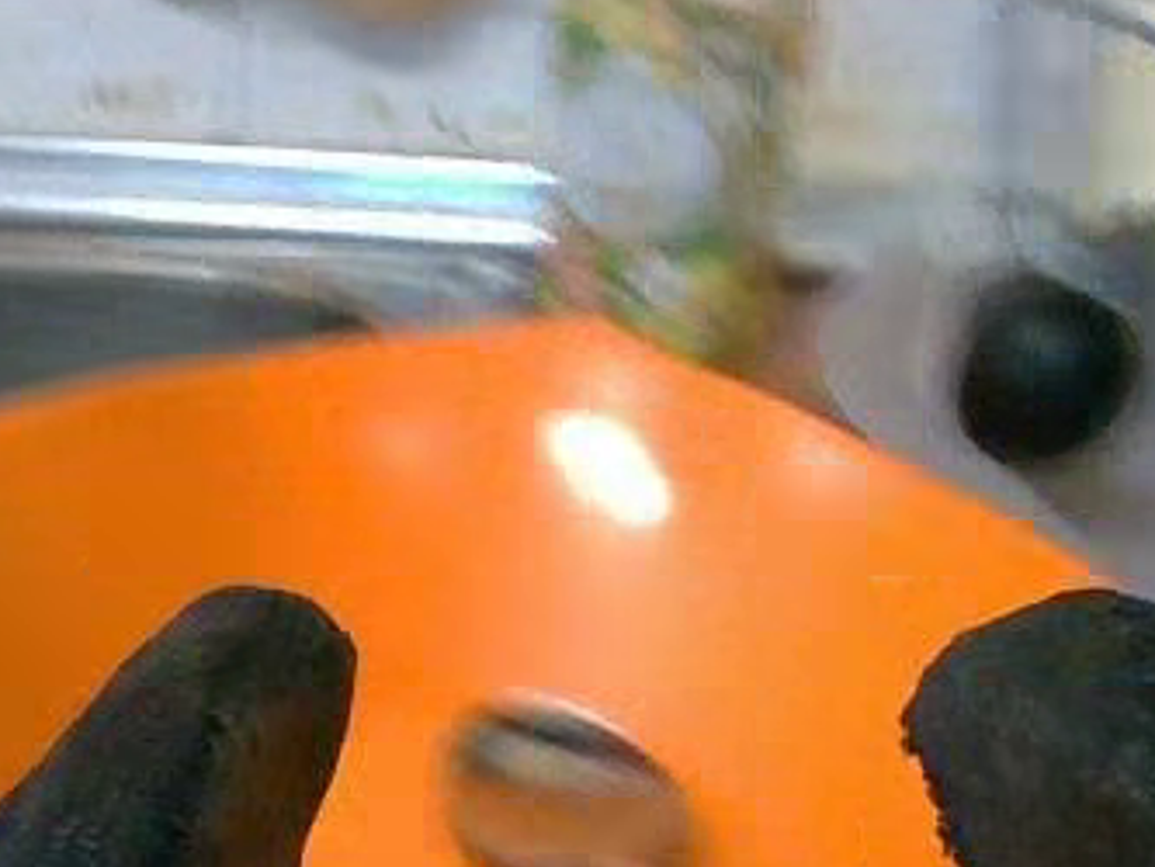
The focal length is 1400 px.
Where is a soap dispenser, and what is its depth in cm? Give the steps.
Position in the image: (678, 53)
Opposite edges: (557, 36), (798, 63)
Apparent size = √((798 - 557)² + (63 - 36)²) = 243 px
Actual size ≈ 7.8 cm
Depth = focal length × actual size / apparent size = 1400 × 7.8 / 243 = 44.9 cm
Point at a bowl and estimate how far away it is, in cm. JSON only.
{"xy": [539, 504], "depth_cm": 28.2}
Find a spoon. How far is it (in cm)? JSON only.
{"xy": [570, 813], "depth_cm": 24.3}
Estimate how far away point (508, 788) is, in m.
0.248
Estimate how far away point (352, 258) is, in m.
0.537
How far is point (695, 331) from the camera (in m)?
0.459
